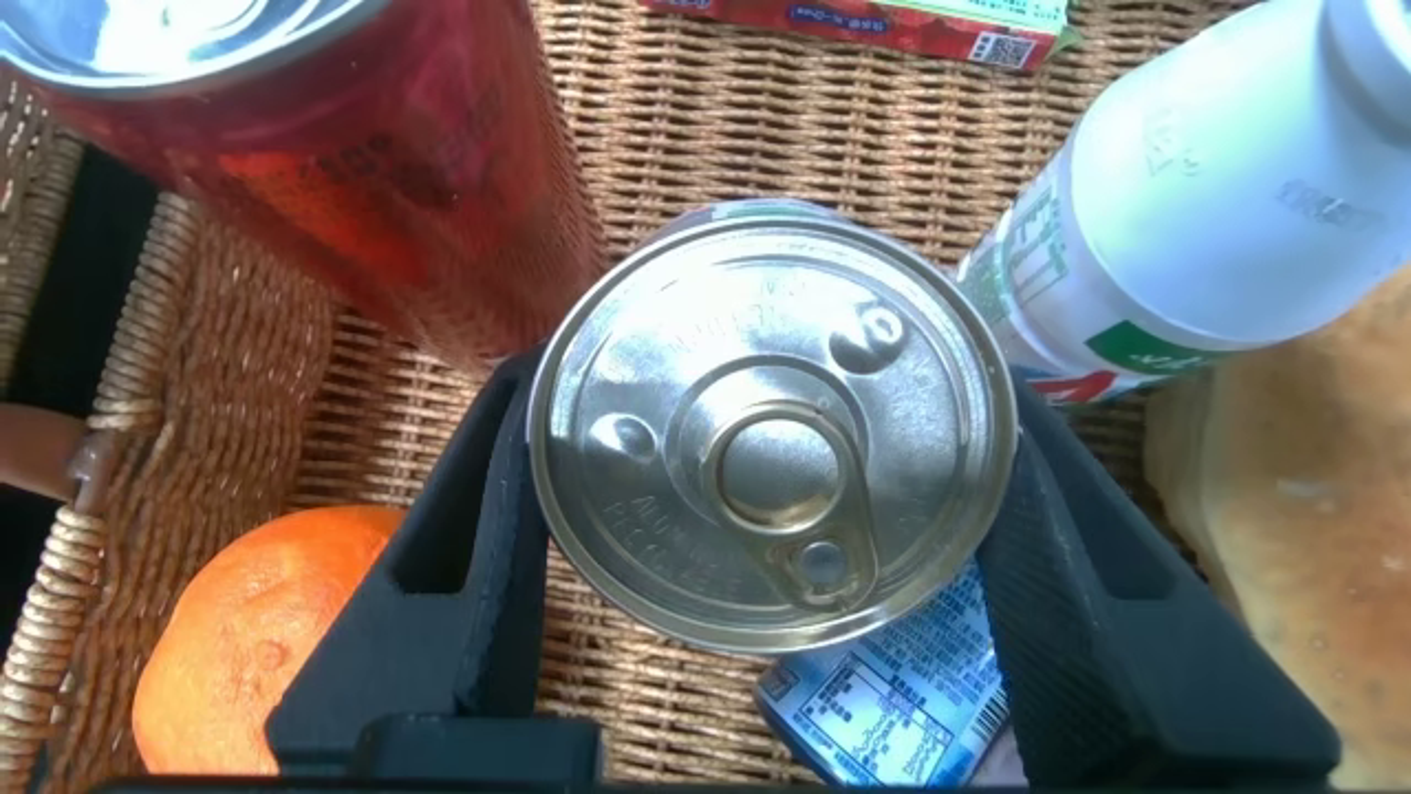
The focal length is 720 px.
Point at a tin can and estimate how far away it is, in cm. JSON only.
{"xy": [345, 117], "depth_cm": 7.6}
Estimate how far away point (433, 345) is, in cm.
15.7
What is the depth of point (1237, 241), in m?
0.100
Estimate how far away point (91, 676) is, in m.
0.145
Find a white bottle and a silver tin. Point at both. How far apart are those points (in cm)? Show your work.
White bottle: pixel (1207, 228), depth ≈ 10.1 cm
Silver tin: pixel (115, 47), depth ≈ 6.6 cm
Gap in the image plane ≈ 12.7 cm
Depth gap = 10.1 − 6.6 = 3.5 cm
Total distance = √(gap in the image plane² + depth gap²) = √(12.7² + 3.5²) = 13.2 cm
